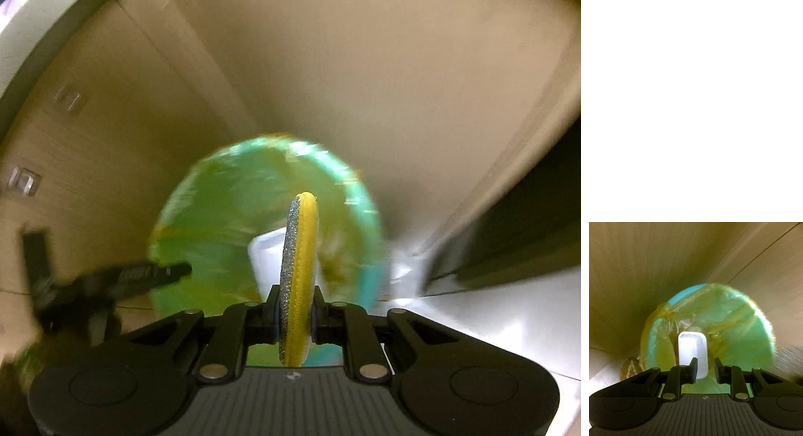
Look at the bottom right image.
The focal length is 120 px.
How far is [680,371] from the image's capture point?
9.4 centimetres

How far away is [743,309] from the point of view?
290mm

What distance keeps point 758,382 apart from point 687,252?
0.634 feet

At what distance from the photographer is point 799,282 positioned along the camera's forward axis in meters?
0.19

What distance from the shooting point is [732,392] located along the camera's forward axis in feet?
0.20

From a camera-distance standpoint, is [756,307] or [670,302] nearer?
[670,302]

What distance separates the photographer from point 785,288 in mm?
228

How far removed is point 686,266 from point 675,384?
0.20 meters

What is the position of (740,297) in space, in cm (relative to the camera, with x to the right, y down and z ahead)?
(10.8, -7.6, 27.6)

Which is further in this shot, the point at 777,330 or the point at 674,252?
the point at 777,330

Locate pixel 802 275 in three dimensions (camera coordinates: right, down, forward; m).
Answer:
(0.235, -0.122, 0.173)

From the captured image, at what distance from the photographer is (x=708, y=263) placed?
238 millimetres

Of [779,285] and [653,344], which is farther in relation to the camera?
[779,285]

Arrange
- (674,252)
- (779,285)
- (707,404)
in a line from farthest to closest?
(779,285)
(674,252)
(707,404)

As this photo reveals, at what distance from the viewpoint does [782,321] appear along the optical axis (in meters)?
0.29

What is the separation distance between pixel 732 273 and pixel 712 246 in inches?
6.09

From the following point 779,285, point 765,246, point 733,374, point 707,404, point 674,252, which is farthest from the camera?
point 779,285

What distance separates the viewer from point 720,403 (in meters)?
0.05

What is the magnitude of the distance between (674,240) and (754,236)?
20.5 centimetres

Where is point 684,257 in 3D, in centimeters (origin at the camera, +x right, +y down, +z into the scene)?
(-2.1, -11.6, 17.3)

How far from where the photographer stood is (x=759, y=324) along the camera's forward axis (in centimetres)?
29.1

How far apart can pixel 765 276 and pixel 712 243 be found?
16.7 cm

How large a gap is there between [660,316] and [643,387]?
15.7 cm
